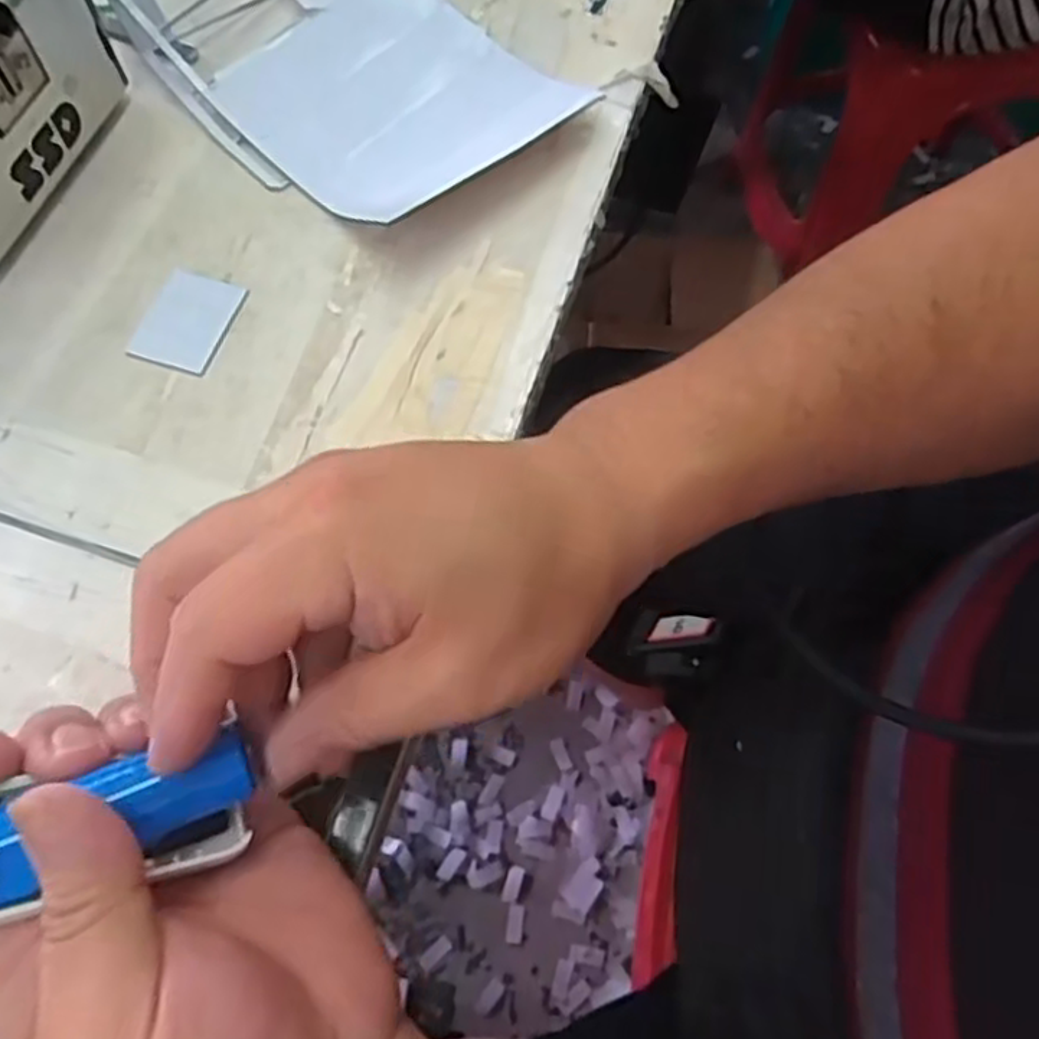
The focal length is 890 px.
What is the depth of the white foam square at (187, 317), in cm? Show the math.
Opposite edges: (210, 277), (160, 366)
Real size ≈ 4.4 cm
Size in pixels = √((210 − 160)² + (366 − 277)²) = 102 px
Depth = focal length × real size / size in pixels = 890 × 4.4 / 102 = 38.4 cm
